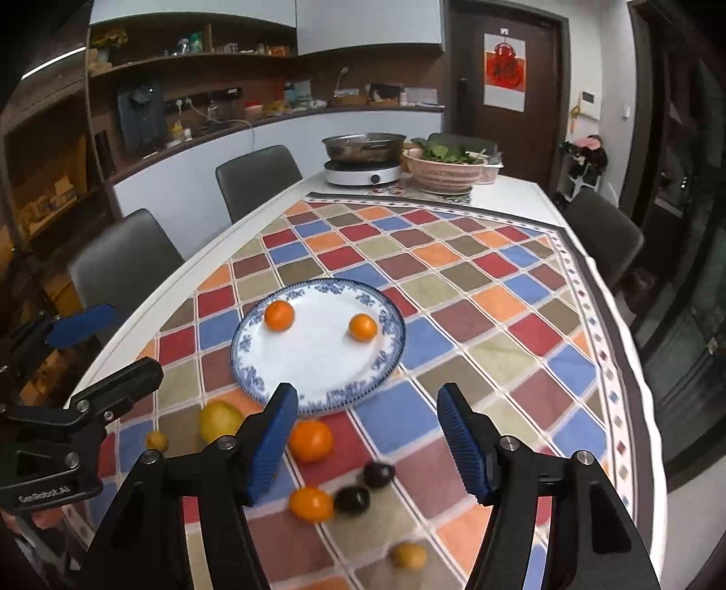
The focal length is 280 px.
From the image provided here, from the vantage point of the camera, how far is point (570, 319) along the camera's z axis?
13.76 inches

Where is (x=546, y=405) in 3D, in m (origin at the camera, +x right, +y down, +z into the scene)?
(0.201, 0.104, 0.254)

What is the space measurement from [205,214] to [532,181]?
2.361 metres

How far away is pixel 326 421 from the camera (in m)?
0.263

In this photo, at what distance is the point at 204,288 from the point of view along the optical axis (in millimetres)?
440

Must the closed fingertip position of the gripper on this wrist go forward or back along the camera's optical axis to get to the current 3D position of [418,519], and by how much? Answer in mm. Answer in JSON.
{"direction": "forward", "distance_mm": 57}

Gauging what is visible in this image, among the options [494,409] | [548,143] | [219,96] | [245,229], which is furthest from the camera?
[548,143]

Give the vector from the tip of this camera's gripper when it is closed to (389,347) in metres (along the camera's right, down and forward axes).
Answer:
(0.024, 0.002, 0.186)

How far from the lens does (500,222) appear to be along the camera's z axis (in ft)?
1.952

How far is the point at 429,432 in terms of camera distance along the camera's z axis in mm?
249

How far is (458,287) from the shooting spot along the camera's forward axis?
0.411 m

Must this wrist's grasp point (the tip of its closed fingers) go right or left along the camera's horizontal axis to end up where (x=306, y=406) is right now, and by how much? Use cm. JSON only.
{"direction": "left", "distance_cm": 6.0}

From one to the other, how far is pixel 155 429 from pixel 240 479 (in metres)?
0.295

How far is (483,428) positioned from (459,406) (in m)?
0.015

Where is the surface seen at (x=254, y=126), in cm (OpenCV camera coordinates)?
(-58.9, -97.6, 114.5)

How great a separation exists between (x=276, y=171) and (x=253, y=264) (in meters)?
0.632

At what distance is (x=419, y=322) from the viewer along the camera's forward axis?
35.9 centimetres

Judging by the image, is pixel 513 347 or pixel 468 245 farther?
pixel 468 245

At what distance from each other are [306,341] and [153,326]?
0.291 m

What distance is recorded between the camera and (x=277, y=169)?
0.925 m

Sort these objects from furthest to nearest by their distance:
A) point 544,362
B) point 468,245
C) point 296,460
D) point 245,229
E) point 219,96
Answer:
point 219,96, point 245,229, point 468,245, point 544,362, point 296,460

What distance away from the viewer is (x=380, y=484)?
0.657 feet

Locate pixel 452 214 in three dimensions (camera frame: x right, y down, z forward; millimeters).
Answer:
(204, -236, 619)

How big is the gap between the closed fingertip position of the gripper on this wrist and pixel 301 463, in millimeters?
156

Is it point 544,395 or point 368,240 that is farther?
point 368,240

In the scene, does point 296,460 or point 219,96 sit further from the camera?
point 219,96

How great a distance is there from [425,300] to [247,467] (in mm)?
350
